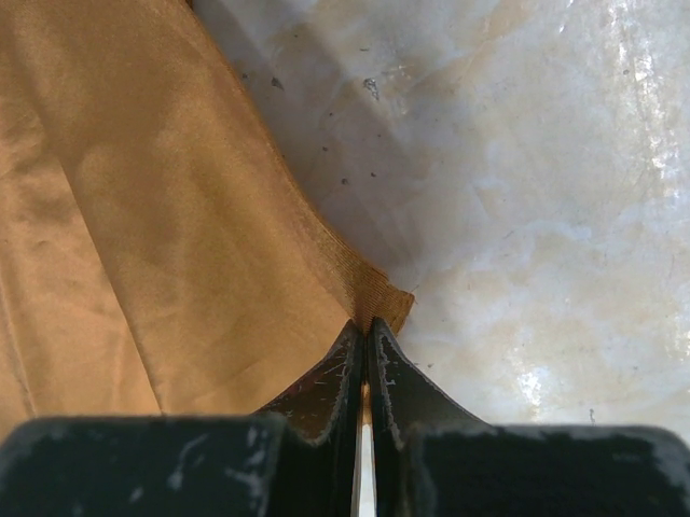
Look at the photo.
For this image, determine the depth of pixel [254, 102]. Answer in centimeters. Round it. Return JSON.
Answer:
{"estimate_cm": 15}
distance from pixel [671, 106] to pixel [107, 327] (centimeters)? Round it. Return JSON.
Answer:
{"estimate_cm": 23}
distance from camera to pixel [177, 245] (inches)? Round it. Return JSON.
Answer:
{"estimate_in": 7}
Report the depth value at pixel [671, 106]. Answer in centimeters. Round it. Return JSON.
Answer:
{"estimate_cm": 12}
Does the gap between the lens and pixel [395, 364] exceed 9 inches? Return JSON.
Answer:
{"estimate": false}
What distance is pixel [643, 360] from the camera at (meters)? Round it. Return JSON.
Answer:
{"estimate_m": 0.16}
